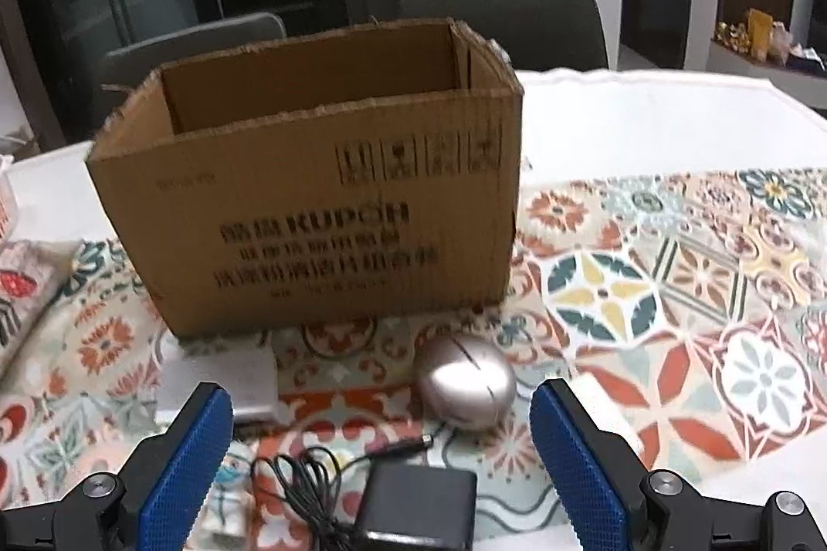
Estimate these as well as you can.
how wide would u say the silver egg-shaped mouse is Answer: roughly 0.054 m
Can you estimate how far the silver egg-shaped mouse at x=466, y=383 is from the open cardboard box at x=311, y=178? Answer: roughly 0.128 m
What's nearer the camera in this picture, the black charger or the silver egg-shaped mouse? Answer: the black charger
